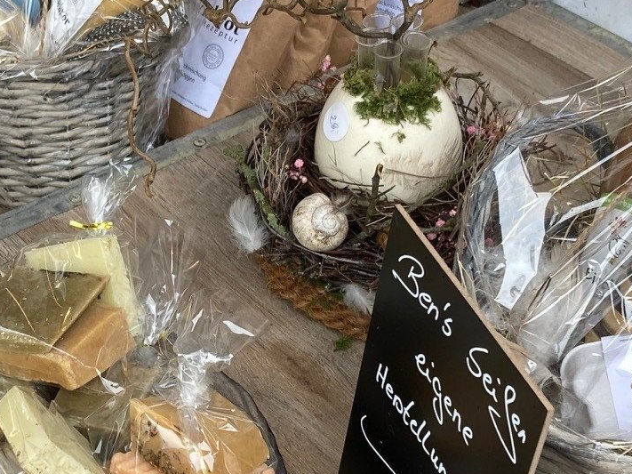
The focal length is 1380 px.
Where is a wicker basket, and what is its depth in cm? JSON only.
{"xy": [43, 116], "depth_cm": 126.5}
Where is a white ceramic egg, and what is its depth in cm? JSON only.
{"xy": [388, 150], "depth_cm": 111.8}
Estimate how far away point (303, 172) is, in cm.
115.9
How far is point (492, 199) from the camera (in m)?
0.96
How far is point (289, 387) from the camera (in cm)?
113.1
